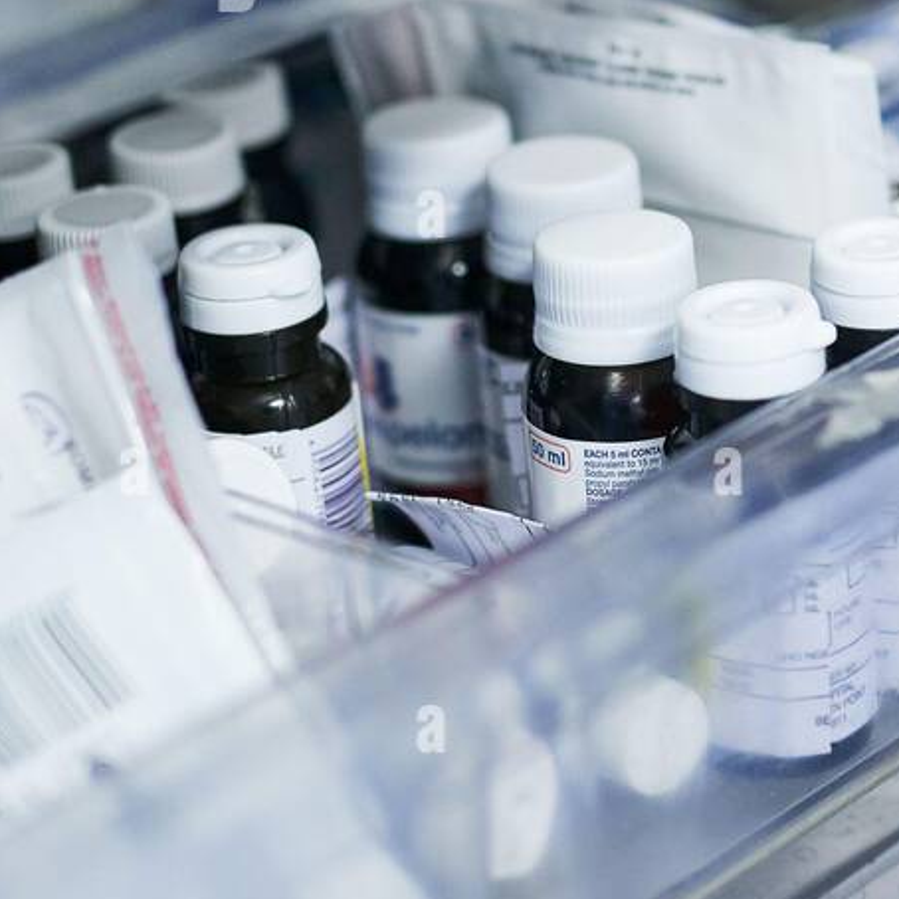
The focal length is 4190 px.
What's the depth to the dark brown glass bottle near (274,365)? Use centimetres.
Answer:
69.5
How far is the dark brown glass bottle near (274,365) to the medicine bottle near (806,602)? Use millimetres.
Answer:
98
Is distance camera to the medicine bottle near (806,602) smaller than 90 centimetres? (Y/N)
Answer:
Y
